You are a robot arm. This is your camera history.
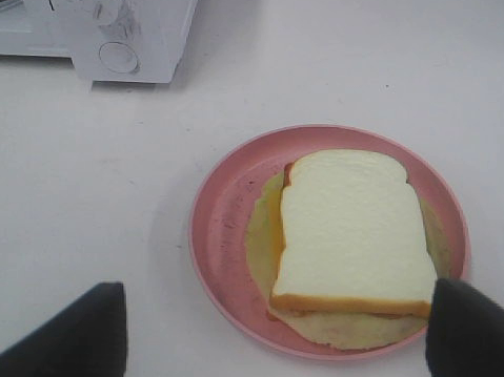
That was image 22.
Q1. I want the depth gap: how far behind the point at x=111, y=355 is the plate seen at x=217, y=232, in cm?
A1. 30.9cm

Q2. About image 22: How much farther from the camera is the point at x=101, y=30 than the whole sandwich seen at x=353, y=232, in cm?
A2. 12.1cm

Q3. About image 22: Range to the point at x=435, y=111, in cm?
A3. 51.3cm

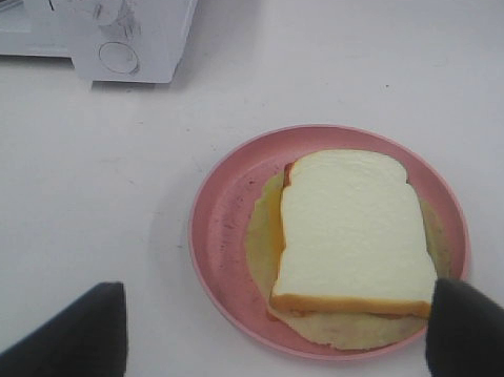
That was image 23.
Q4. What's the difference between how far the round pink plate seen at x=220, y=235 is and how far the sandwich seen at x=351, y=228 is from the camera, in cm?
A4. 5.6cm

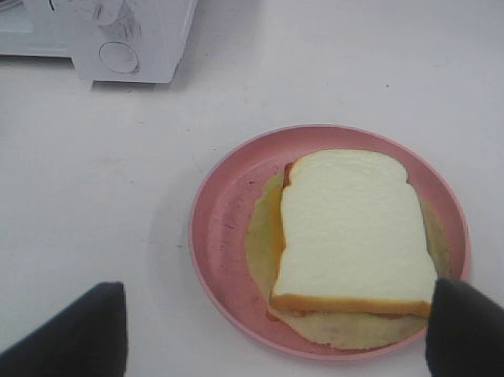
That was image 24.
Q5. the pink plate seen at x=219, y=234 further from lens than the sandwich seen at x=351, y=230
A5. yes

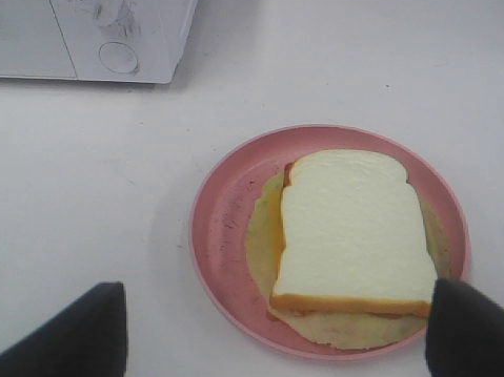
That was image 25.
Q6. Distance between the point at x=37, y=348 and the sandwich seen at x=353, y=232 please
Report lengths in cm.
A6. 29.2cm

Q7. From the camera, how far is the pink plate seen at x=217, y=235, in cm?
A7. 41.8cm

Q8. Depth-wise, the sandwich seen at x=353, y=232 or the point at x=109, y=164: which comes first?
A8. the sandwich seen at x=353, y=232

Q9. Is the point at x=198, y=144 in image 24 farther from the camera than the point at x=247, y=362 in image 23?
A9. yes

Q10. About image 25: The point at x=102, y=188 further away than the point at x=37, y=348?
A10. yes

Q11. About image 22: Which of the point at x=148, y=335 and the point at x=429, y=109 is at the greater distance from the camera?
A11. the point at x=429, y=109

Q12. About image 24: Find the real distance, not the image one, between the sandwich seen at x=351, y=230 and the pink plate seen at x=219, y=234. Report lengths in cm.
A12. 11.1cm

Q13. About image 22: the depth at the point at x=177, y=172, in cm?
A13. 47.0cm

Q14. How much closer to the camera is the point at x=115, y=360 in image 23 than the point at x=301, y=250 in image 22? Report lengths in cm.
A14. 24.1cm

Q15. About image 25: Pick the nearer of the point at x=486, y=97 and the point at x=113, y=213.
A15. the point at x=113, y=213

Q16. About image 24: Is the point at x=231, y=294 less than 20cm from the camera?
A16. no

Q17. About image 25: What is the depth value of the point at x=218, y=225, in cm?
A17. 42.3cm

